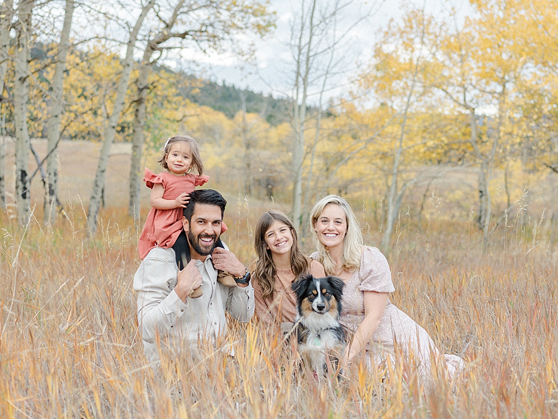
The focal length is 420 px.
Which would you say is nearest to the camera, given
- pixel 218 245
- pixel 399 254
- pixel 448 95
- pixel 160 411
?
pixel 160 411

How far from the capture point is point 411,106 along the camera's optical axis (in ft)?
39.5

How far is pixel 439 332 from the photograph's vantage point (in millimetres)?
3082

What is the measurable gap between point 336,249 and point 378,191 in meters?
17.3

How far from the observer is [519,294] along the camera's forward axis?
12.4ft

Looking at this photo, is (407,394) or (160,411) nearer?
(160,411)

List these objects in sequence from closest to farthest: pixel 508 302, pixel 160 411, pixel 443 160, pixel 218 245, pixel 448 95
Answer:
pixel 160 411, pixel 218 245, pixel 508 302, pixel 448 95, pixel 443 160

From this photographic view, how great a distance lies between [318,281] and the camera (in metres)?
2.60

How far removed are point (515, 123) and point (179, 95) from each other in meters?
12.4

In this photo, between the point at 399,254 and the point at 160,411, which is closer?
the point at 160,411

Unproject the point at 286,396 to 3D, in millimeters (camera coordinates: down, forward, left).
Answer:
(838, 1898, -33)

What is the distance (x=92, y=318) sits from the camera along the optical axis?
2959mm

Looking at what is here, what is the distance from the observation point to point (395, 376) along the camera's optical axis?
1.96 m

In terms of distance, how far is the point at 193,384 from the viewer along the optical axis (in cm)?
196

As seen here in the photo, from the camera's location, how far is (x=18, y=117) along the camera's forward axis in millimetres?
8327

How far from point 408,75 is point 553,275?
9.88 metres

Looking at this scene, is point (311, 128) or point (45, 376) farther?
point (311, 128)

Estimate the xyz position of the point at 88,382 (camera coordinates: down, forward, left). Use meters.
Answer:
(0.83, 2.05, 0.92)

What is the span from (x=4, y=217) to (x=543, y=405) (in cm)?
1167

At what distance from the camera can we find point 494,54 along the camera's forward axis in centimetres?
1322

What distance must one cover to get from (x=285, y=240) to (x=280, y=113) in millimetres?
4609

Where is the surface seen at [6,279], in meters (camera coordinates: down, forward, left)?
(0.59, 3.57, 2.29)

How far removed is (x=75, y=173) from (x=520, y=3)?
118ft
